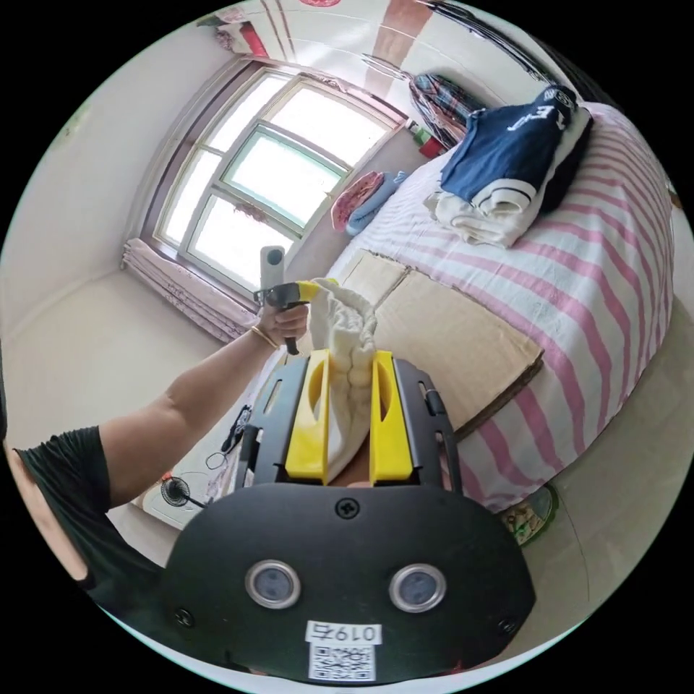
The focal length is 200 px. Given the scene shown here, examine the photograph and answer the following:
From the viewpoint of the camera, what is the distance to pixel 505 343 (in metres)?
0.265

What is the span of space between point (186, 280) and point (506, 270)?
14.256 ft

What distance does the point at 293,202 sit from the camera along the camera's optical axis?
2.835 meters

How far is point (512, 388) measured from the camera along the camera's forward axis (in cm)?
23.2

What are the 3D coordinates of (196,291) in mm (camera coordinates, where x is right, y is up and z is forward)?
(-2765, 1172, 3021)

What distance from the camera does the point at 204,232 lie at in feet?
9.743

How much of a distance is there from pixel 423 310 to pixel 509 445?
36.4 centimetres

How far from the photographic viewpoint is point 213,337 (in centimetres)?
354.0

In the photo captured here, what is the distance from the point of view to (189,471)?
168.0 cm

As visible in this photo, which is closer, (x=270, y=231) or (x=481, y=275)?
(x=481, y=275)

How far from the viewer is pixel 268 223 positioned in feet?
9.818

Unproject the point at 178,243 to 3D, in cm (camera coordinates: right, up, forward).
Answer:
(-350.7, 232.8, 297.2)

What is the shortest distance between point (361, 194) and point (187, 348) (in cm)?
370.1

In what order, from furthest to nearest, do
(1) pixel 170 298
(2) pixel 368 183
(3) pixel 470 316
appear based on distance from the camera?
(1) pixel 170 298, (2) pixel 368 183, (3) pixel 470 316

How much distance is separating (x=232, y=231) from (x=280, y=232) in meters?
0.973

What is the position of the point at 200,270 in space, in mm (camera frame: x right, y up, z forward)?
(-2956, 1730, 3267)

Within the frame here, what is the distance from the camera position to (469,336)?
1.099 feet

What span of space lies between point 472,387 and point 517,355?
87mm

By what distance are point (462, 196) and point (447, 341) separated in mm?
434

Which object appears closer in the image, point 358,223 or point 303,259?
point 358,223

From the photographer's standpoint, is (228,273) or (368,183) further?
(228,273)

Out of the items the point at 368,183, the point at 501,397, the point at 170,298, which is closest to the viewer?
the point at 501,397

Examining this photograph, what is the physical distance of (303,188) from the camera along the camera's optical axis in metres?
2.699
